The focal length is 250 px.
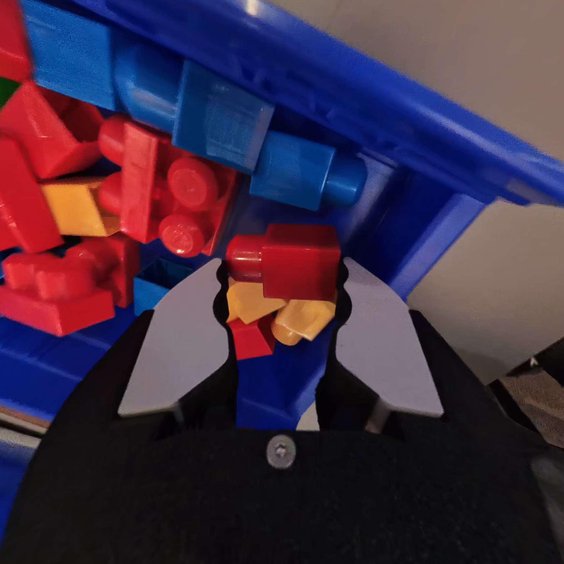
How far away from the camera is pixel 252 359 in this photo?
22.9 cm

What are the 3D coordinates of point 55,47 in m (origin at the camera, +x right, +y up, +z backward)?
(-0.100, 0.104, -0.109)

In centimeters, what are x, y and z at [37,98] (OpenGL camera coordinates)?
(-11.9, 9.0, -12.2)

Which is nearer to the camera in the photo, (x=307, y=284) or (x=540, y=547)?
(x=540, y=547)

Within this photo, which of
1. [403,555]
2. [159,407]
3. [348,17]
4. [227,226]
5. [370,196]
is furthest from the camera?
[227,226]

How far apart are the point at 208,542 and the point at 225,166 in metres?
0.146

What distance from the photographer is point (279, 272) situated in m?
0.127

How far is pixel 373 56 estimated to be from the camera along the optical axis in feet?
0.395

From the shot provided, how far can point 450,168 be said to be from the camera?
0.251ft

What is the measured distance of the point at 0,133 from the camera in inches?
5.21

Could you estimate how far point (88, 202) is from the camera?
149 mm

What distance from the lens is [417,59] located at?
0.389 ft

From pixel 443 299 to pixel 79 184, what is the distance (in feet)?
0.829

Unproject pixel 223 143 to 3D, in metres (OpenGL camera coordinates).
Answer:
(-0.027, 0.063, -0.112)

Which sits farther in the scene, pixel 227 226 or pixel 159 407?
pixel 227 226

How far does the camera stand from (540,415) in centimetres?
123.0

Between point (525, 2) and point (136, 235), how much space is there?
22.1cm

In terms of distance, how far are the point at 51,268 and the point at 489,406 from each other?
201 millimetres

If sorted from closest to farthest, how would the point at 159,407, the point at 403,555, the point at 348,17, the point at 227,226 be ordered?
the point at 403,555, the point at 159,407, the point at 348,17, the point at 227,226

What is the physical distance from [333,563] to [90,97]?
7.15 inches

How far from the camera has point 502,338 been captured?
0.647 ft

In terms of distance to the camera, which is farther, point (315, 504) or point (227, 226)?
point (227, 226)

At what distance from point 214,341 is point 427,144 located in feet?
0.271
